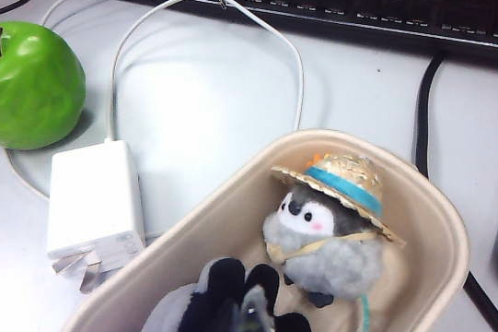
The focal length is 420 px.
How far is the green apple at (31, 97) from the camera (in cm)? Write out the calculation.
Actual size ≈ 8.0 cm
Opposite edges: (31, 23), (31, 148)
Size in the image = 148 − 23 = 125 px
Distance from the camera = focal length × actual size ÷ size in the image = 420 × 8.0 ÷ 125 = 26.9 cm
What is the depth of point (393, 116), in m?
0.301
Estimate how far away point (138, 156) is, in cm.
28.7
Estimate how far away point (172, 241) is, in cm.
19.7
